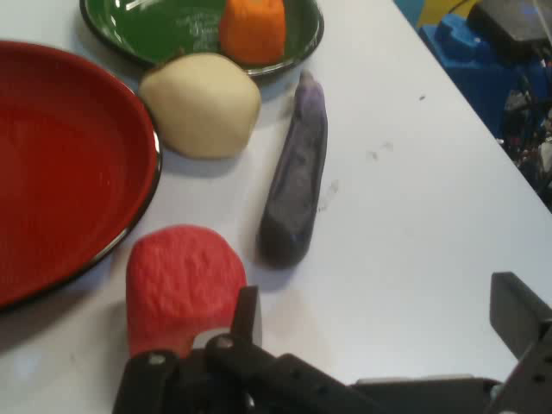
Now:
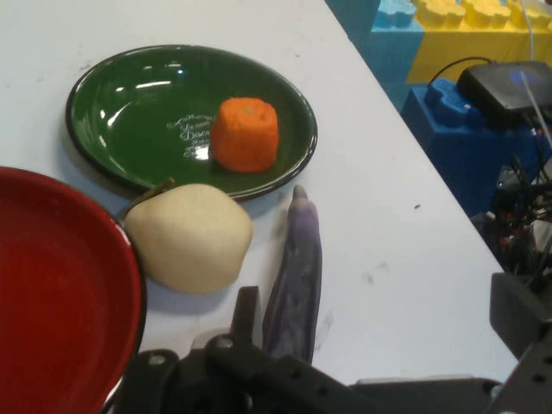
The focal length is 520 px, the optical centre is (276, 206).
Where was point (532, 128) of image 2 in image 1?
[542, 60]
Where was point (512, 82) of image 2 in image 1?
[523, 15]
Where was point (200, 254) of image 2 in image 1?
[211, 112]
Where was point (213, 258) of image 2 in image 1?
[223, 117]
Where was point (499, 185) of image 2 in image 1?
[507, 108]
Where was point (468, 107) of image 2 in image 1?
[478, 41]
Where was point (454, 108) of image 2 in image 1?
[464, 42]
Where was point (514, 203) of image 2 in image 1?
[521, 125]
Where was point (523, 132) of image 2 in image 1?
[533, 67]
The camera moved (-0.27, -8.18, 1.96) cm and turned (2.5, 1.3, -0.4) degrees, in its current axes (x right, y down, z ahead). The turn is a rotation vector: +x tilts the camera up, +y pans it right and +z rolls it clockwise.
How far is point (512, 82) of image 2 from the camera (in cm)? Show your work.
Match in image 1: (523, 15)
Lens distortion: small
Without the rotation = (523, 15) rotated by (-2.5, -1.3, 0.4) degrees = (506, 44)
Disparity in y = 44 - 82 = -38 px
Pixels from centre = 44 - 206 = -162 px
Depth = (focal length * move down - pixels from centre * move ahead) / disparity = (520 * (-8.18) - (-162) * 1.96) / (-38) = (-4253.6 - (-317.52)) / (-38) = -3936.08 / (-38) = 103.6 cm
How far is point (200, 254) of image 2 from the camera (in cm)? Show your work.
Match in image 1: (211, 112)
Lens distortion: small
Without the rotation = (211, 112) rotated by (-2.5, -1.3, 0.4) degrees = (200, 135)
Disparity in y = 135 - 254 = -119 px
Pixels from centre = 135 - 206 = -71 px
Depth = (focal length * move down - pixels from centre * move ahead) / disparity = (520 * (-8.18) - (-71) * 1.96) / (-119) = (-4253.6 - (-139.16)) / (-119) = -4114.44 / (-119) = 34.6 cm
